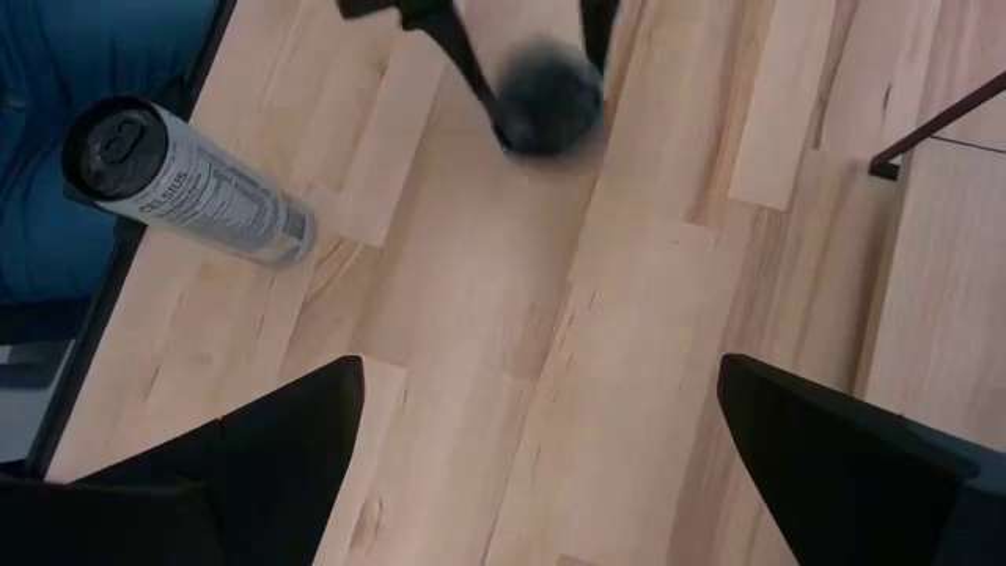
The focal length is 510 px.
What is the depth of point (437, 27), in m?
0.256
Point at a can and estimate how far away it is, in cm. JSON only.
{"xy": [145, 167], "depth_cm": 24.2}
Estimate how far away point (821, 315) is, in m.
0.345
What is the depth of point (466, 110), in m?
0.398
